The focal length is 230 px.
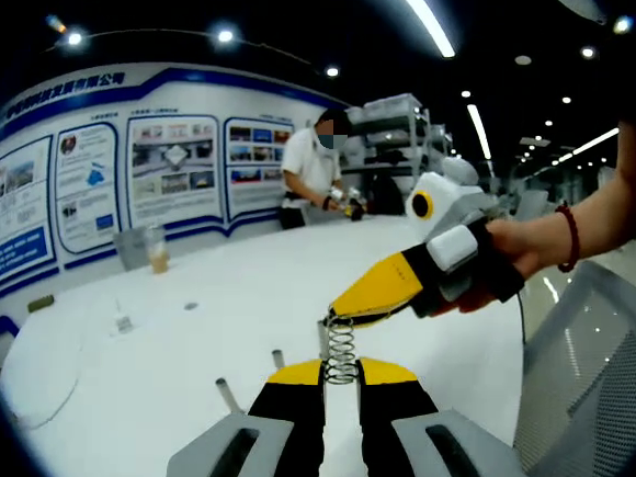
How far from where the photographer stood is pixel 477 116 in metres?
3.595

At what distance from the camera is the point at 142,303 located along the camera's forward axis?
0.469m

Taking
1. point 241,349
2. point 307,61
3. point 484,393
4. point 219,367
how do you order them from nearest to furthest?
1. point 484,393
2. point 219,367
3. point 241,349
4. point 307,61

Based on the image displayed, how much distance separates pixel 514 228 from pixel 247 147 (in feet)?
8.491

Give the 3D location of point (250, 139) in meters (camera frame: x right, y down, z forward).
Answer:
(-0.760, -1.099, 2.354)

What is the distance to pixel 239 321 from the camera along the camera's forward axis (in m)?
0.401

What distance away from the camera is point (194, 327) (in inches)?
14.78

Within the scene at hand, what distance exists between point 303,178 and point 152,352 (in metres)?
1.423

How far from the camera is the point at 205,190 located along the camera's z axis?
2081mm

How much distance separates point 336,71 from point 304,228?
2.496 metres

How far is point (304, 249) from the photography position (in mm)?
913

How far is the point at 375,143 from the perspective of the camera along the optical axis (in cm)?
382.4

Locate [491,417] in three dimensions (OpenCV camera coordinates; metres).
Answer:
(0.176, 0.184, 0.133)

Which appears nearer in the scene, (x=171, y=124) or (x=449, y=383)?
(x=449, y=383)

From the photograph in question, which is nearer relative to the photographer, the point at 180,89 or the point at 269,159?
the point at 180,89

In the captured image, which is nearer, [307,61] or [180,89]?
[180,89]

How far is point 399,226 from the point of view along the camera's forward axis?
129.9 cm

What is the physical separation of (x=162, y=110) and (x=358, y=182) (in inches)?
114.10

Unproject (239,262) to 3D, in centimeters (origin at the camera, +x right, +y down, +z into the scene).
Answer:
(-28.1, 8.3, 79.5)

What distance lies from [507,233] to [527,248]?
3.1cm

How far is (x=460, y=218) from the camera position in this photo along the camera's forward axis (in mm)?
164

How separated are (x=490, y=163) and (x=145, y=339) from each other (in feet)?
22.397

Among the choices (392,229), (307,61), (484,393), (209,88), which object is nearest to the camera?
(484,393)
